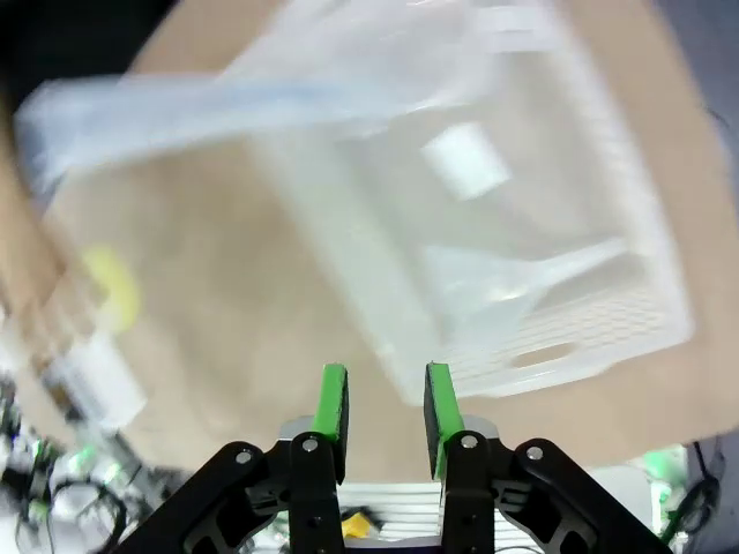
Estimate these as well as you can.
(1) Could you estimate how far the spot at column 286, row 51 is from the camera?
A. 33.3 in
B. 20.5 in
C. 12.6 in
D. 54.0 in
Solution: C
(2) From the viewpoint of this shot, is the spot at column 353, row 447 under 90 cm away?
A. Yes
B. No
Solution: A
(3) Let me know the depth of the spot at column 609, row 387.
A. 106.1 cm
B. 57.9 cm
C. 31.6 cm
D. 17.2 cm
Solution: C
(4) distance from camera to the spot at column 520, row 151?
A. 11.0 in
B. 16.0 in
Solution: A
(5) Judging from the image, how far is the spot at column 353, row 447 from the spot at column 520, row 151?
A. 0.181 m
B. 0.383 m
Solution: B
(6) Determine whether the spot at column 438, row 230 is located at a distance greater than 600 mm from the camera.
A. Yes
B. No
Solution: B
